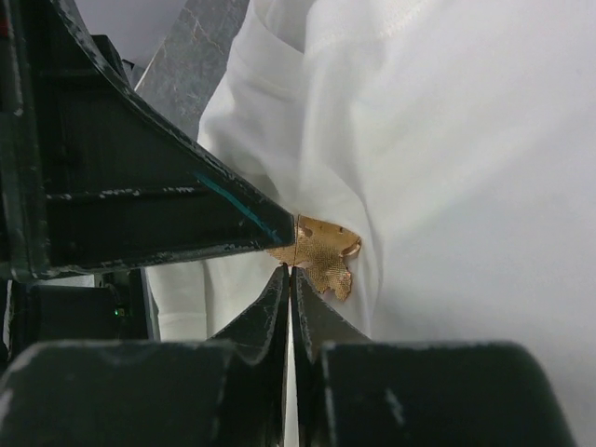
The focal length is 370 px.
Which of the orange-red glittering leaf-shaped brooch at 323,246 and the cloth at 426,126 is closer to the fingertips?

the orange-red glittering leaf-shaped brooch

